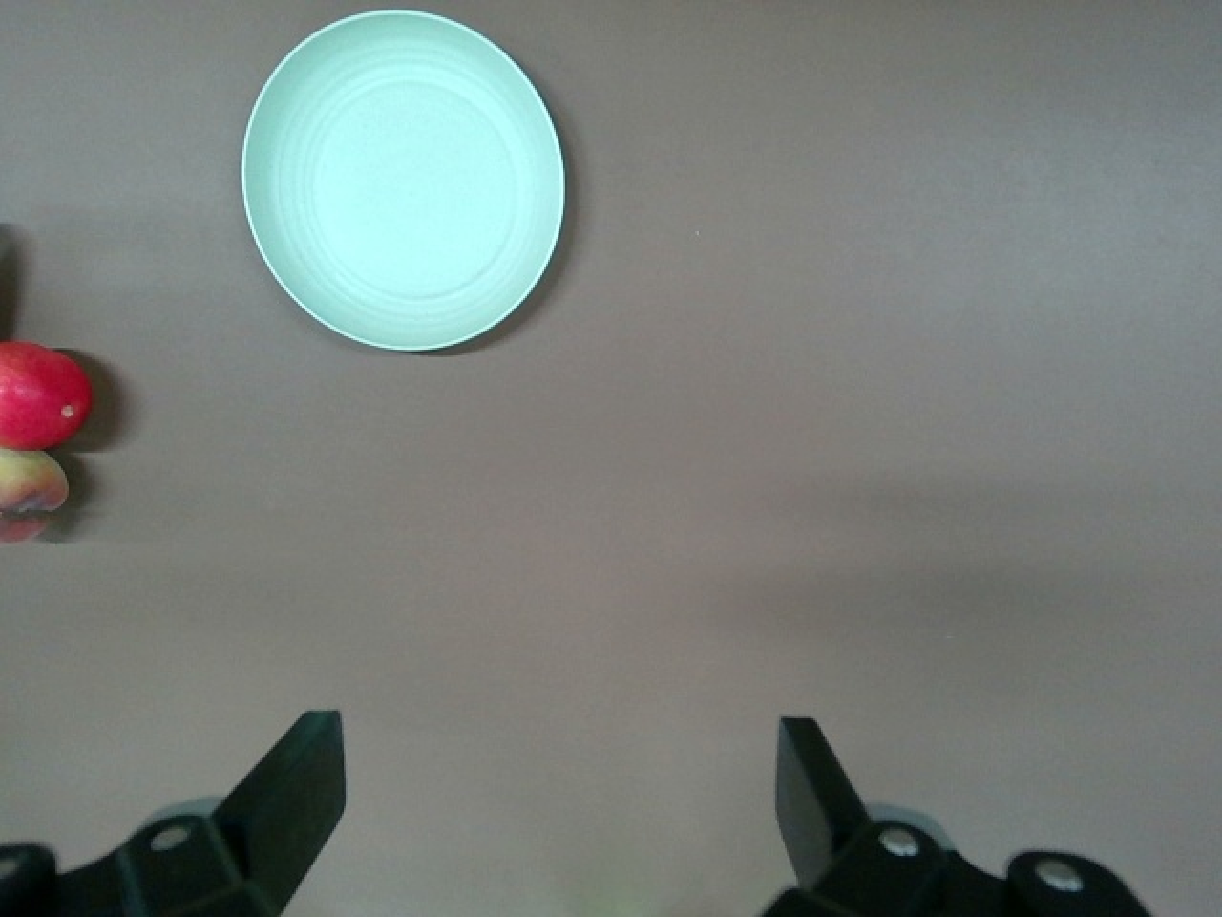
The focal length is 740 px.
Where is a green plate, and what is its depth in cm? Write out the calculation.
Position in the image: (403, 180)
Edges: (241, 180), (564, 180)
Size in the image = 564 - 241 = 323 px
Real size ≈ 22.7 cm
Depth = focal length × real size / size in the image = 740 × 22.7 / 323 = 52.0 cm
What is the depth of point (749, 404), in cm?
56.0
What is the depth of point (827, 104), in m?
0.519
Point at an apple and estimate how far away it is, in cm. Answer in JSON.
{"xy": [41, 394], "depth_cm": 51.9}
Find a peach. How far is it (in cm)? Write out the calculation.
Position in the image: (29, 488)
Edges: (34, 451), (34, 512)
Size in the image = 512 - 451 = 61 px
Real size ≈ 4.7 cm
Depth = focal length × real size / size in the image = 740 × 4.7 / 61 = 57.0 cm
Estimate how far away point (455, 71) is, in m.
0.514
